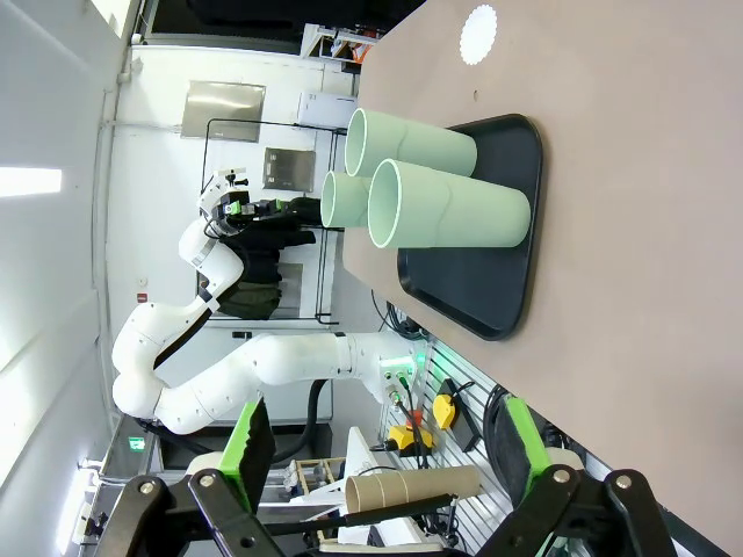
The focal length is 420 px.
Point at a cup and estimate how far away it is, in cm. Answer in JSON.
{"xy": [380, 136], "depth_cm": 46.4}
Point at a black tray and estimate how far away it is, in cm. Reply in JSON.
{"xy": [473, 284], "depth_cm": 53.5}
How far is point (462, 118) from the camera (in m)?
0.559
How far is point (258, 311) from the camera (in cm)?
409.4
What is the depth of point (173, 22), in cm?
339.3
